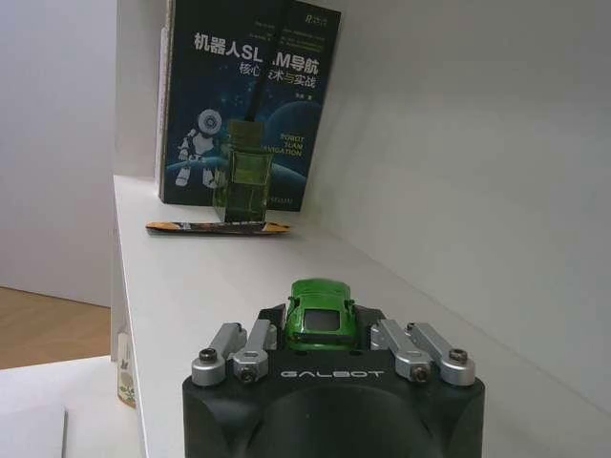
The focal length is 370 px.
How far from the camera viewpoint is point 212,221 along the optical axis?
0.434 meters

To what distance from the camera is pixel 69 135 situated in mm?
1464

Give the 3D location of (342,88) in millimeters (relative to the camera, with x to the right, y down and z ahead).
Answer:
(50, -174, 450)

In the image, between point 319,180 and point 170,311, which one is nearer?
point 170,311

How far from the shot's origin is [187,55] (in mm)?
425

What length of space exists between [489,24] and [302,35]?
0.232 metres

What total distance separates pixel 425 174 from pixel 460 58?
9.7 cm

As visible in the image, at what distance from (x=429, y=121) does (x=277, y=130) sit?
0.709ft

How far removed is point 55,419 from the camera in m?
0.539

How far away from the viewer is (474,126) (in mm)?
288

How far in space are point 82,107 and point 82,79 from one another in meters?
0.101

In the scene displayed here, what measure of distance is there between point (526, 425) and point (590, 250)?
0.108 m

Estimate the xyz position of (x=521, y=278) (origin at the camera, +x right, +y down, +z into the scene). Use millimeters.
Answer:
(152, 32, 255)

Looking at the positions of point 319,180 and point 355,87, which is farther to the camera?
point 319,180

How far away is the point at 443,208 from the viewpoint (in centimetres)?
31.5

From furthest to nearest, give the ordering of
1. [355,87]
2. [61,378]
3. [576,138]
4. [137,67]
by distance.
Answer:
[61,378], [137,67], [355,87], [576,138]

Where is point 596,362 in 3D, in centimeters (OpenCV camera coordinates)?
(17.2, 7.6, 21.5)

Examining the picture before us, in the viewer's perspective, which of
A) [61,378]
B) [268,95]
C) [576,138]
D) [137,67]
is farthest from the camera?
[61,378]

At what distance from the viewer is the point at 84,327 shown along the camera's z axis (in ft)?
5.075

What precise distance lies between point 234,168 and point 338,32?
0.708ft

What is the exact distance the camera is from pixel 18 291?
1.704 metres

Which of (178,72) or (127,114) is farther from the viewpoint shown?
(127,114)

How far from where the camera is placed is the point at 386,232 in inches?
14.91
